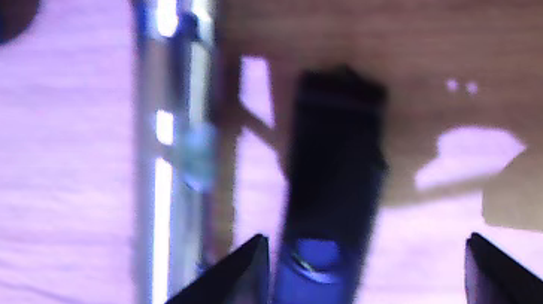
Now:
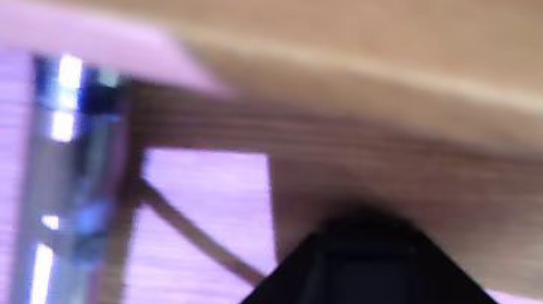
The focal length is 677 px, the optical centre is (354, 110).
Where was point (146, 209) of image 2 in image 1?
[248, 135]
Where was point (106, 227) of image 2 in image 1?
[213, 152]
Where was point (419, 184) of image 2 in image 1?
[500, 86]
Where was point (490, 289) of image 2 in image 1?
out of view
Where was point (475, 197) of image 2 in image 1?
out of view
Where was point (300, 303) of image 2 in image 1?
on the gripper
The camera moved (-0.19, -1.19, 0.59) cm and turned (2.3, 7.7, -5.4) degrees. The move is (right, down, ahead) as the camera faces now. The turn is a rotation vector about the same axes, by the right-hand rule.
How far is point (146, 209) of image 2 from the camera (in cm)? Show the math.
Match in image 1: (248, 135)
Lens distortion: small
Corrected for the turn = (248, 135) rotated by (-2.3, -7.7, 5.4) degrees = (149, 149)
Parallax in y = 149 − 209 = -60 px
Pixels from centre = 149 − 110 = 39 px
Depth = (focal length × move down − pixels from centre × move ahead) ÷ parallax = (677 × (-1.19) − 39 × 0.59) ÷ (-60) = (-805.63 − 23.01) ÷ (-60) = -828.64 ÷ (-60) = 13.8 cm
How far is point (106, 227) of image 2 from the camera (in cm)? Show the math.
Match in image 1: (213, 152)
Lens distortion: small
Corrected for the turn = (213, 152) rotated by (-2.3, -7.7, 5.4) degrees = (109, 163)
Parallax in y = 163 − 227 = -64 px
Pixels from centre = 163 − 110 = 53 px
Depth = (focal length × move down − pixels from centre × move ahead) ÷ parallax = (677 × (-1.19) − 53 × 0.59) ÷ (-64) = (-805.63 − 31.27) ÷ (-64) = -836.9 ÷ (-64) = 13.1 cm
